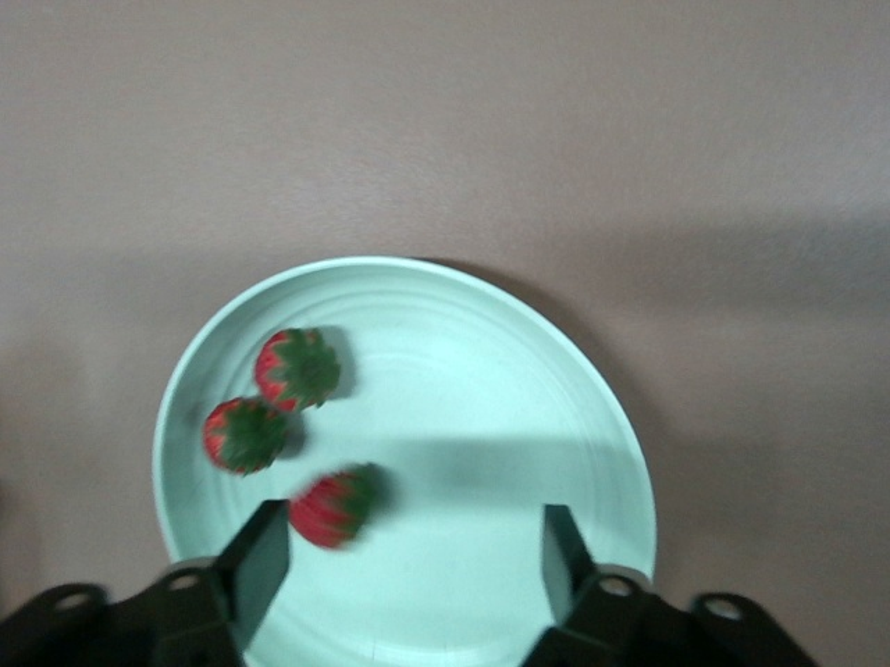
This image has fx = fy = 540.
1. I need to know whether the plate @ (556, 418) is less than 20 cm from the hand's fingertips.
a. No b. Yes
b. Yes
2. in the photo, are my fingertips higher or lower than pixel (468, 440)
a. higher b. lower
b. lower
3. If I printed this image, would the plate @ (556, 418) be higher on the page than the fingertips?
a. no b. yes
b. yes
